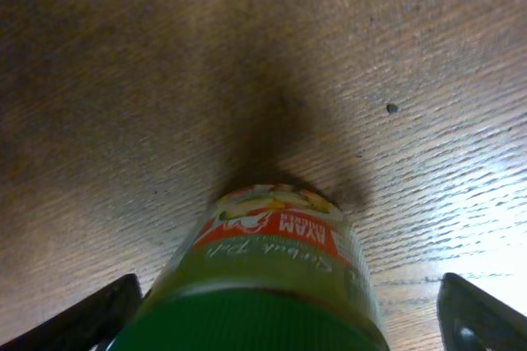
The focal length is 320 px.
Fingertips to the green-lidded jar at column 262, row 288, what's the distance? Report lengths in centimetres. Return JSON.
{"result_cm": 3.5}
